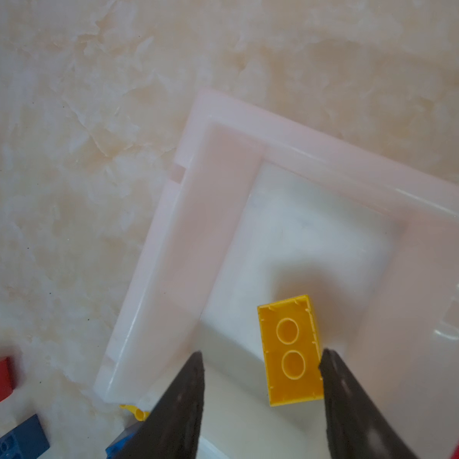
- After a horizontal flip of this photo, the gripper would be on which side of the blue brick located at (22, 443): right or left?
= left
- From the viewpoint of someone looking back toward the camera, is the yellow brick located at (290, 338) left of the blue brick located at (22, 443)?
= yes
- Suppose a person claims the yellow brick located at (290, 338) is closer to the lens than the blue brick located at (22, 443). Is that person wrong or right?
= right
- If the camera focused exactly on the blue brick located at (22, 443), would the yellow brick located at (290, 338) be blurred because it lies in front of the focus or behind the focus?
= in front of the focus
